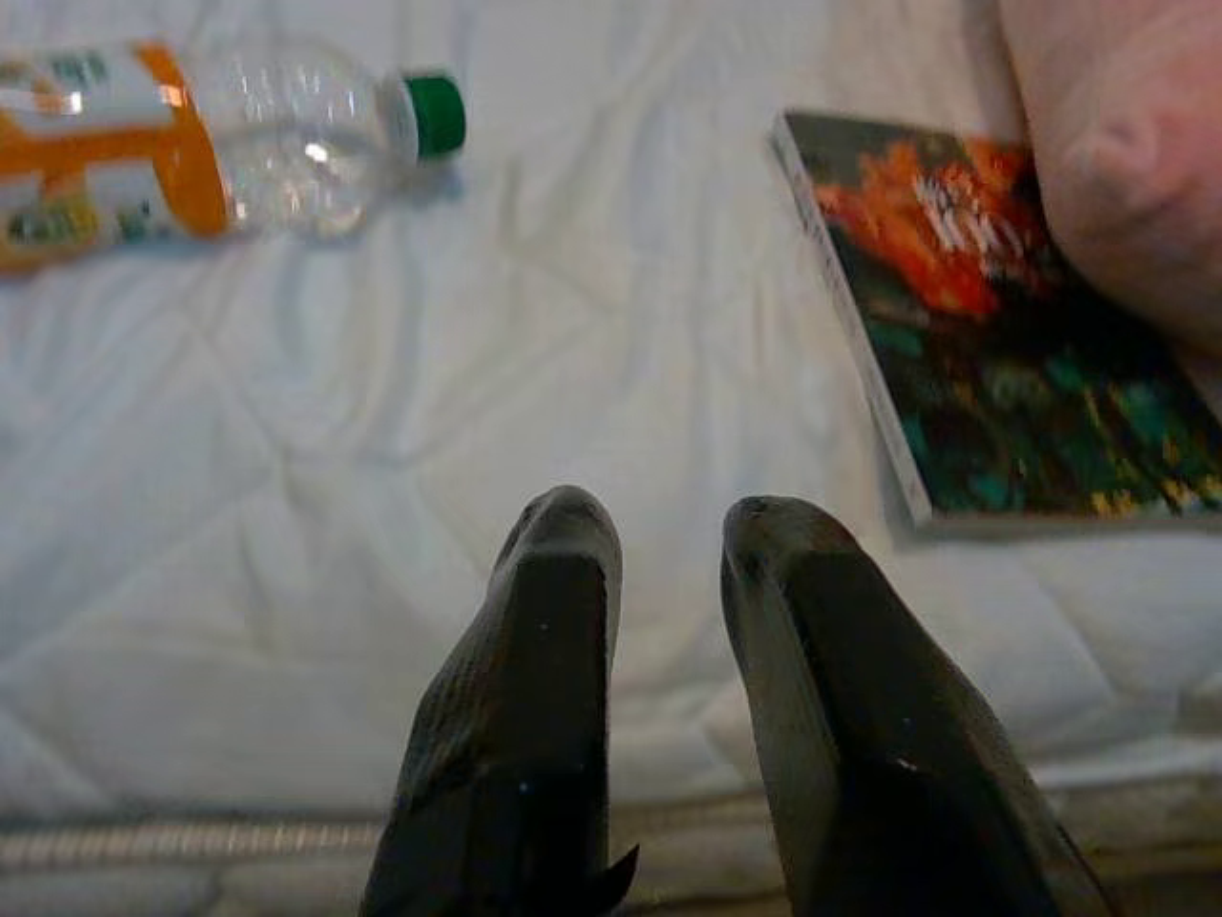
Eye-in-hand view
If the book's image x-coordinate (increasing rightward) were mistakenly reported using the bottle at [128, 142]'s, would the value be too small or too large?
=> Too small
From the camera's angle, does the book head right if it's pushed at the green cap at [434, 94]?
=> No
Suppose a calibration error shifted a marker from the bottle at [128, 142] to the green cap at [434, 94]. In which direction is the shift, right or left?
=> Right
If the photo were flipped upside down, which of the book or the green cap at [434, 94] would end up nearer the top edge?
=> The book
